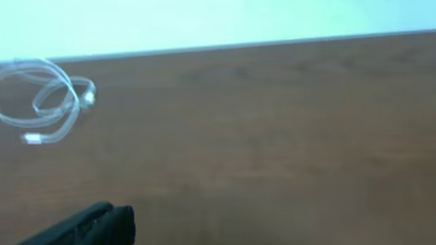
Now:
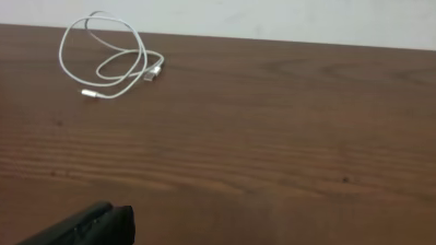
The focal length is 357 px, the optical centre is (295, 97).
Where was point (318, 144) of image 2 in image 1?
[234, 141]
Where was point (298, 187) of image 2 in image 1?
[222, 178]
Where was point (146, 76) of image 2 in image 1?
[83, 105]
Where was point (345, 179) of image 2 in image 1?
[256, 165]
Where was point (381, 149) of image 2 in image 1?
[283, 135]
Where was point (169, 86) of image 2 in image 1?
[105, 111]
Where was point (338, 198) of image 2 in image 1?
[251, 181]
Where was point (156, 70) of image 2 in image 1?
[90, 97]
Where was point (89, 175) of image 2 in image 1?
[55, 202]
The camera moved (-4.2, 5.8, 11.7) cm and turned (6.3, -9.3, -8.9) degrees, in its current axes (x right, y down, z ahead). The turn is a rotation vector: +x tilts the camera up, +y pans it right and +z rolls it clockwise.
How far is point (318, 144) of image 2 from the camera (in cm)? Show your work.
In image 1: (234, 141)
Lens distortion: small
With the camera's turn undone = (234, 141) rotated by (-6.3, 9.3, 8.9) degrees = (283, 175)
Shift in x = 283 - 318 = -35 px
Pixels from centre = 283 - 295 = -12 px
Depth = (focal length · move right - pixels from centre · move ahead) / shift = (357 · (-4.2) - (-12) · 11.7) / (-35) = (-1499.4 - (-140.4)) / (-35) = -1359 / (-35) = 38.8 cm
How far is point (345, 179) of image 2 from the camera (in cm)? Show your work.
In image 1: (256, 165)
Lens distortion: small
With the camera's turn undone = (256, 165) rotated by (-6.3, 9.3, 8.9) degrees = (300, 203)
Shift in x = 300 - 345 = -45 px
Pixels from centre = 300 - 295 = 5 px
Depth = (focal length · move right - pixels from centre · move ahead) / shift = (357 · (-4.2) - 5 · 11.7) / (-45) = (-1499.4 - 58.5) / (-45) = -1557.9 / (-45) = 34.6 cm
